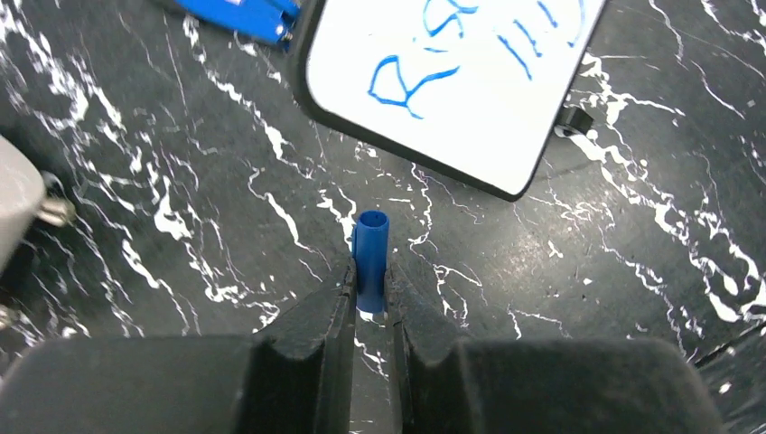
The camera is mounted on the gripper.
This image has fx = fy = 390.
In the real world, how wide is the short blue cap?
Close to 0.4 in.
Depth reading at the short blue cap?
Roughly 5.2 in.
